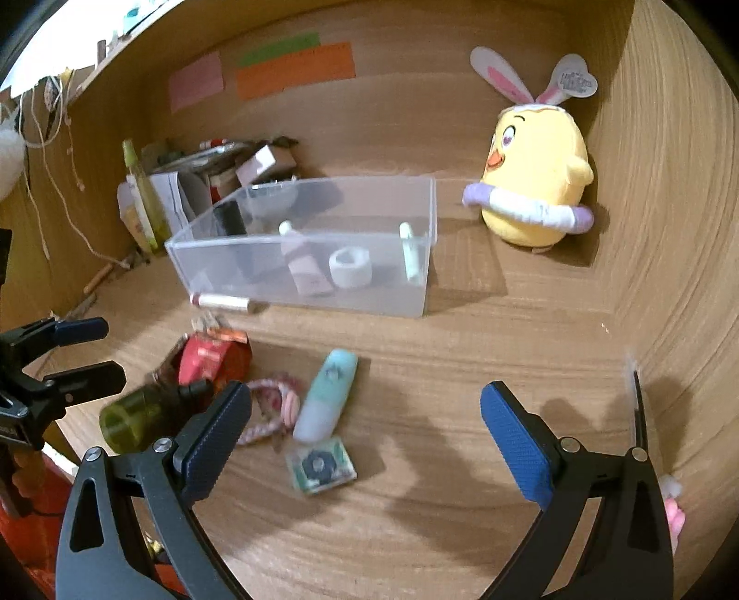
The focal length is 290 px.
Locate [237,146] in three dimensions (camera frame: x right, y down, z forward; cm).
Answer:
(-19.6, -24.6, 35.8)

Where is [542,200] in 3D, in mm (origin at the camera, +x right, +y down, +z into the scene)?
(174, -104, 225)

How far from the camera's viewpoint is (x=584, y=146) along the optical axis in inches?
7.67

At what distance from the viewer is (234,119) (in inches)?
15.39

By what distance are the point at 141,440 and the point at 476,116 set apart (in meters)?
0.503

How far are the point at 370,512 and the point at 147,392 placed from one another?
0.153 meters

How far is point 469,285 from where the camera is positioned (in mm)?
262

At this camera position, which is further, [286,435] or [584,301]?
[584,301]

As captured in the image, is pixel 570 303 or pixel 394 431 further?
pixel 570 303

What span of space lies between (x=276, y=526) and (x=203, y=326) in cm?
18.8

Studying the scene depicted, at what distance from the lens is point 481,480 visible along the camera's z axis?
0.130 metres

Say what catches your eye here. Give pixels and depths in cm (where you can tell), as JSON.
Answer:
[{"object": "yellow plush chick", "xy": [536, 185], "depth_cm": 22.7}, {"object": "pale squeeze tube", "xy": [302, 263], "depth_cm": 22.3}, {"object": "clear plastic bin", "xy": [415, 296]}, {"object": "pink beaded bracelet", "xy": [272, 409]}, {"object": "small square packet", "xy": [321, 466], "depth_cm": 13.6}, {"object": "light green pen", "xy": [408, 254], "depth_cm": 19.7}]

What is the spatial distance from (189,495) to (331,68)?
0.482 m

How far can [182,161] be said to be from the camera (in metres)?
0.353

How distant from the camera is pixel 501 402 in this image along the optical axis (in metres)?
0.091

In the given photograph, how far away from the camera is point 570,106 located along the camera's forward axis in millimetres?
213

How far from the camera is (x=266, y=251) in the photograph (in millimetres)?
220

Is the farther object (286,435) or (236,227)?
(236,227)
